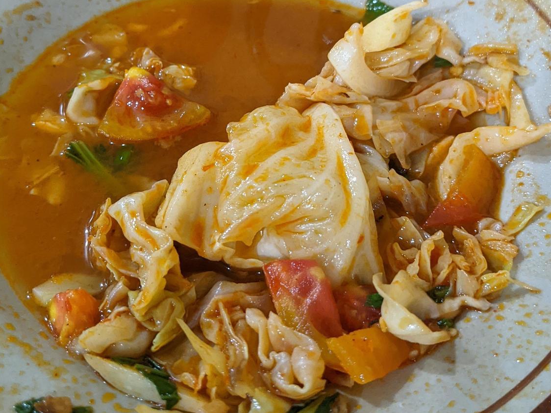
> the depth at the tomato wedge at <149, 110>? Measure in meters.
Roughly 0.293 m from the viewpoint.
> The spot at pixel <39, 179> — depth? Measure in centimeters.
27.6 cm or so.
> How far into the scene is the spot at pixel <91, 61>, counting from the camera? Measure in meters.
0.312 m from the camera.
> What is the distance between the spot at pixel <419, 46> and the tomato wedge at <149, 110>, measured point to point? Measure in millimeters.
Estimated: 98 mm.
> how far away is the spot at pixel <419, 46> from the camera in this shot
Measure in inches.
About 12.0 in from the camera.
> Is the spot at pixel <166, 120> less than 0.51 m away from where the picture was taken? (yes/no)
Yes
